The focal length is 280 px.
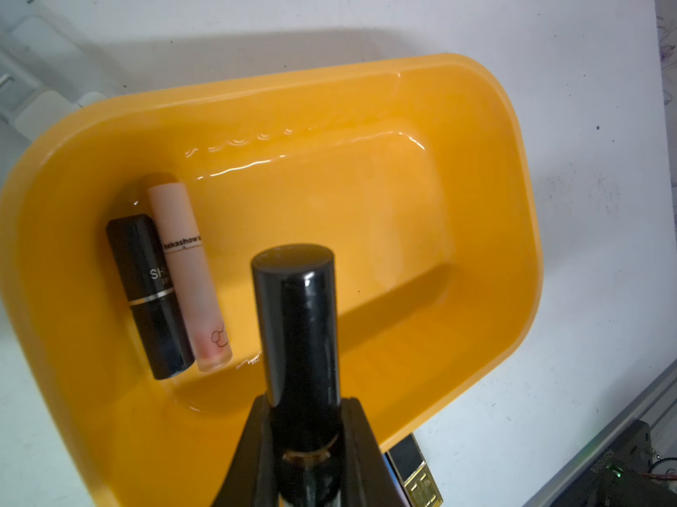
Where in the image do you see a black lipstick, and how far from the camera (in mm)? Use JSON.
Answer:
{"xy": [148, 294], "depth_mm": 132}

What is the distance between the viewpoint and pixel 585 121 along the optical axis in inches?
12.84

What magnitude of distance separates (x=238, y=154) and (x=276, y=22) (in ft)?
0.282

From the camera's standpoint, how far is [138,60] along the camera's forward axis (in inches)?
5.62

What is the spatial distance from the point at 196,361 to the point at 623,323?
487 mm

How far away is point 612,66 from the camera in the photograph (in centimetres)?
34.9

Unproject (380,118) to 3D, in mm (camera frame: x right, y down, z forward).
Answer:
(27, -85, 191)

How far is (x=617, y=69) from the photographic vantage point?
0.352m

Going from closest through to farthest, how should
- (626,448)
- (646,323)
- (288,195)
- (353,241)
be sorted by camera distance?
(288,195) → (353,241) → (626,448) → (646,323)

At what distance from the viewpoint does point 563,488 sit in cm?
32.3

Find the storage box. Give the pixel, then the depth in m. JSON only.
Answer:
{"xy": [474, 306], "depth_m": 0.211}

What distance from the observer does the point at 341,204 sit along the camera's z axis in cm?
19.4

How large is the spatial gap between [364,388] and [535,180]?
258 mm

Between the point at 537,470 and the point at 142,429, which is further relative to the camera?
the point at 537,470

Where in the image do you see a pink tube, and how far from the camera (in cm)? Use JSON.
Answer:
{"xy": [191, 281], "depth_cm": 14.1}

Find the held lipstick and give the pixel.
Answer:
(295,317)

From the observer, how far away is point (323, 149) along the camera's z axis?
0.610 feet

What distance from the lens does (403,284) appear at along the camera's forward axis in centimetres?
21.9

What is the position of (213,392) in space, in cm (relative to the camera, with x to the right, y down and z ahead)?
(-7.2, 7.5, 16.2)

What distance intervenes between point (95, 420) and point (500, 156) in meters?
0.232
